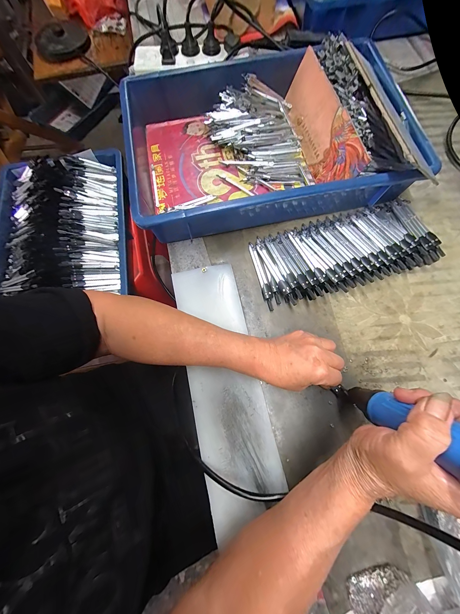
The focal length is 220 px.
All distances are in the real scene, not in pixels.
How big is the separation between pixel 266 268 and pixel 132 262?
1.103ft

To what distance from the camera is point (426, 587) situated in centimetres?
24.5

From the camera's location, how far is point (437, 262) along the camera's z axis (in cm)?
34.2

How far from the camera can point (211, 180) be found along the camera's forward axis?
0.38m

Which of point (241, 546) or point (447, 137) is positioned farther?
point (447, 137)

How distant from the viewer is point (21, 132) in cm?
80.8

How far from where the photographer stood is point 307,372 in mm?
244

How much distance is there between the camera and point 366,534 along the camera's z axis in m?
0.26

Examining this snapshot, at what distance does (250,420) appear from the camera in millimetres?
283

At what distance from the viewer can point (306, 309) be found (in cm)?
33.2

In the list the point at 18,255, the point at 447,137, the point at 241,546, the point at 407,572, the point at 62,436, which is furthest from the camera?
the point at 18,255

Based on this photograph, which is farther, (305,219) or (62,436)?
(305,219)

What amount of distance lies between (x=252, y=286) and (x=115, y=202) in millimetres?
412

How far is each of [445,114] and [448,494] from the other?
59.7 centimetres

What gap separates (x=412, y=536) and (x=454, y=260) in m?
0.37

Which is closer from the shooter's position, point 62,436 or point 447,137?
point 62,436

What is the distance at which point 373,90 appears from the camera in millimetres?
293

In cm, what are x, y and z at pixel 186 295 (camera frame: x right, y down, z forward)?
(-6.3, -1.7, 32.1)

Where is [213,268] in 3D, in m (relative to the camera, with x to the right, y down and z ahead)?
(-0.025, -0.059, 0.338)

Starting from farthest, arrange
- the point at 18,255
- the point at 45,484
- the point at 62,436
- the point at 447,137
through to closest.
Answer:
the point at 18,255 → the point at 447,137 → the point at 62,436 → the point at 45,484

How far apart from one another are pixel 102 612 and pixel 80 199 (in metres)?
0.61

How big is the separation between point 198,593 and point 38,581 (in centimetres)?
14.4

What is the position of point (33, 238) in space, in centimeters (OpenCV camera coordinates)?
(-39.3, -13.6, 44.3)
